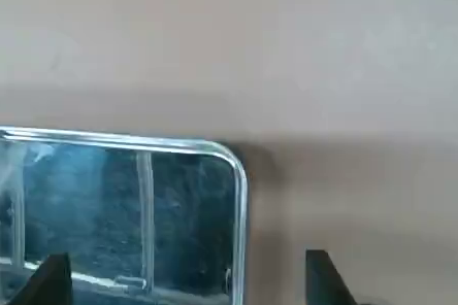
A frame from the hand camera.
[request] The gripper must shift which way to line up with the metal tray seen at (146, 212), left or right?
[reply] Left, as far as I can tell.
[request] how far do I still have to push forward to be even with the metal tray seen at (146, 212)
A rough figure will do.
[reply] About 13cm, forward only.
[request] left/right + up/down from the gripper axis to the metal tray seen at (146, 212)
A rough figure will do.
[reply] Go 4cm to the left and 3cm down.
